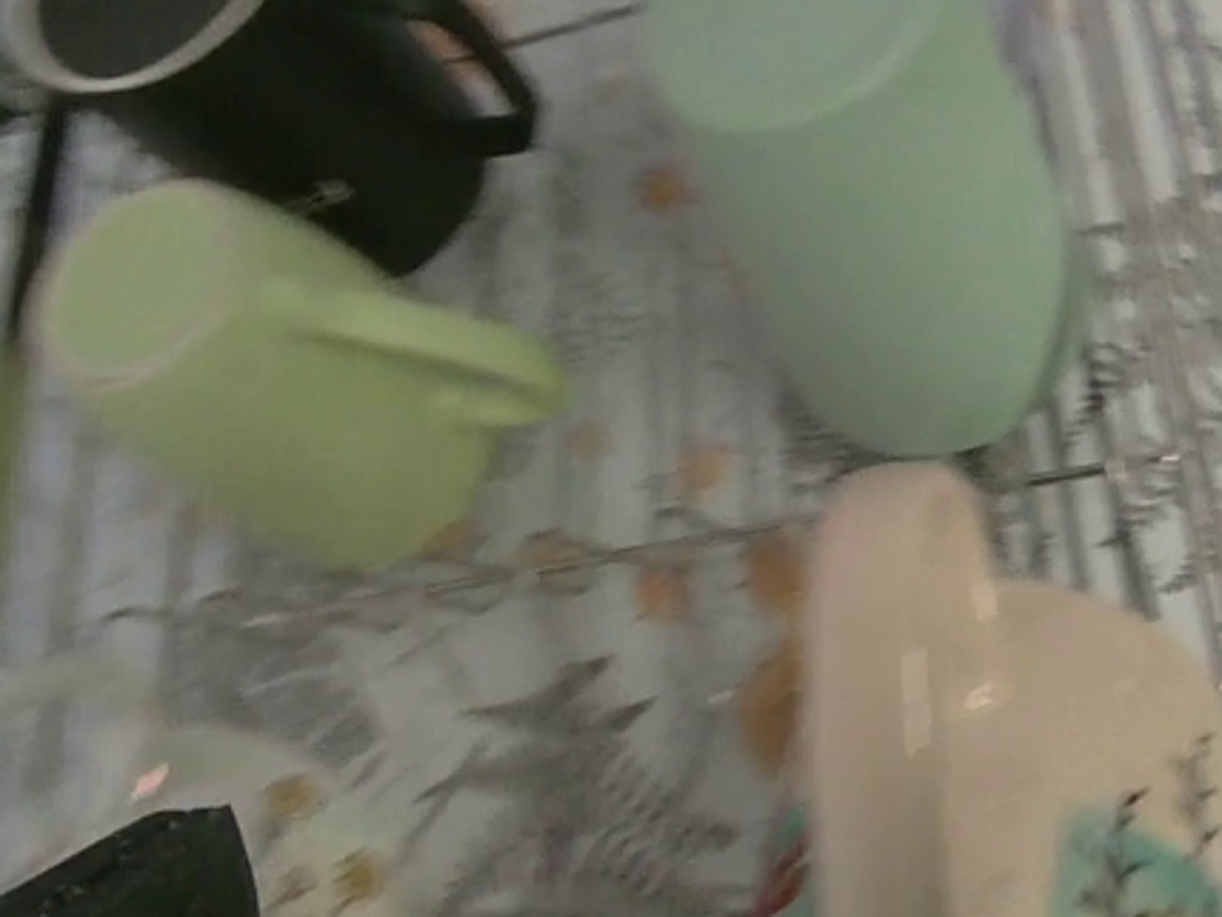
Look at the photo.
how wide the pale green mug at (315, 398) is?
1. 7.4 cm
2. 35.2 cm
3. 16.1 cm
1
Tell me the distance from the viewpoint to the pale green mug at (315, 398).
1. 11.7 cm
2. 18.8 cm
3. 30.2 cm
3
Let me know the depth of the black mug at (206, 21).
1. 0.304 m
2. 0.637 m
1
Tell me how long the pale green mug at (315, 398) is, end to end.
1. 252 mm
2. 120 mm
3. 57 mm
2
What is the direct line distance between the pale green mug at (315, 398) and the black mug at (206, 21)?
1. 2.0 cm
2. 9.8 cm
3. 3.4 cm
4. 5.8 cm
2
